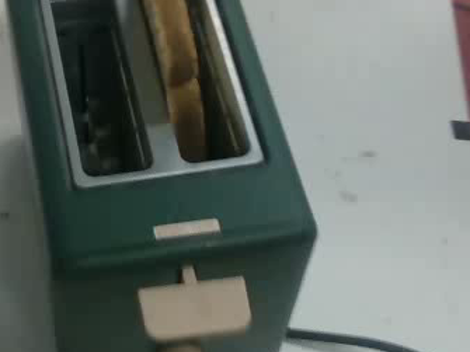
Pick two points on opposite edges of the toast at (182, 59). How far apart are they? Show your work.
True span ≈ 2.0 cm
Edges: (158, 65), (197, 56)
Span in pixels = sqrt((197 - 158)^2 + (65 - 56)^2) = 40 px
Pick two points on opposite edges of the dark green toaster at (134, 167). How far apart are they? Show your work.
True span ≈ 12.2 cm
Edges: (38, 181), (288, 145)
Span in pixels = sqrt((288 - 38)^2 + (181 - 145)^2) = 253 px
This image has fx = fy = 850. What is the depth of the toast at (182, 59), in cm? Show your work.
Depth = focal length * true span / span in pixels = 850 * 2.0 / 40 = 42.5 cm
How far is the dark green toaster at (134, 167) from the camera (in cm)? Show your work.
Depth = focal length * true span / span in pixels = 850 * 12.2 / 253 = 41.0 cm
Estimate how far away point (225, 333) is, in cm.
38.9
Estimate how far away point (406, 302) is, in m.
0.56
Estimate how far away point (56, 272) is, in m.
0.39
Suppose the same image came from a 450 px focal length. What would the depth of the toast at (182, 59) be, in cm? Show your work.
Depth = focal length * true span / span in pixels = 450 * 2.0 / 40 = 22.5 cm
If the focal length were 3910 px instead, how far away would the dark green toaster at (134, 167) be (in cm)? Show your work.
Depth = focal length * true span / span in pixels = 3910 * 12.2 / 253 = 188.5 cm
